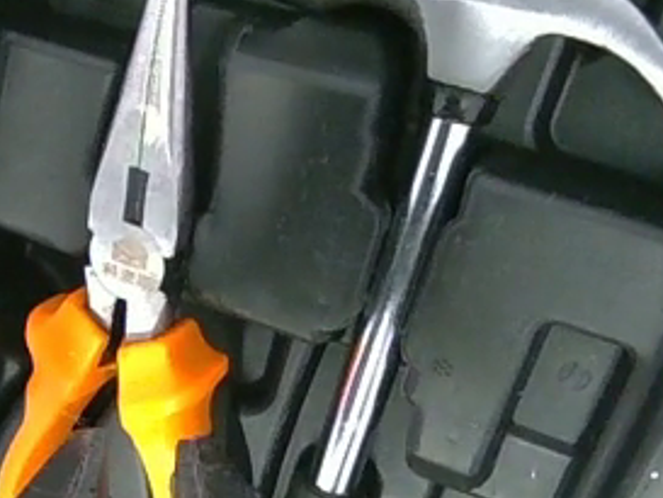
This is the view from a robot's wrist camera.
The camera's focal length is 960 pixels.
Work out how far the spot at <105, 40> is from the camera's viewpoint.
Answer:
7.0 in
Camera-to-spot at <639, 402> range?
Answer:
6.4 in
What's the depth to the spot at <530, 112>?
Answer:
6.9 in
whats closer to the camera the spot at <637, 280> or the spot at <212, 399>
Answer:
the spot at <637, 280>
